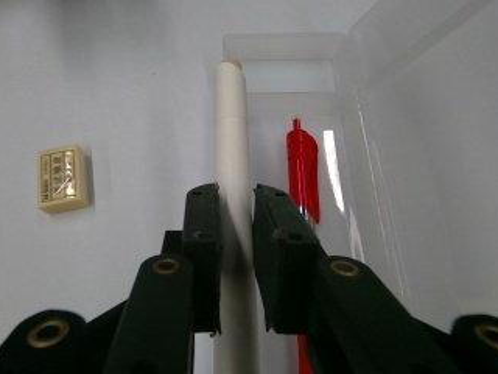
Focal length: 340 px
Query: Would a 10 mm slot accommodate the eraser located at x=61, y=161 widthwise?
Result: No
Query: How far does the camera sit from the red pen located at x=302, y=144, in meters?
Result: Around 0.179 m
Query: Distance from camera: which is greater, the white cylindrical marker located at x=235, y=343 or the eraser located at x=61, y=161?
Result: The eraser
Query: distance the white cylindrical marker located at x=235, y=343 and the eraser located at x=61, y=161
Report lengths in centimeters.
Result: Around 13.7 cm
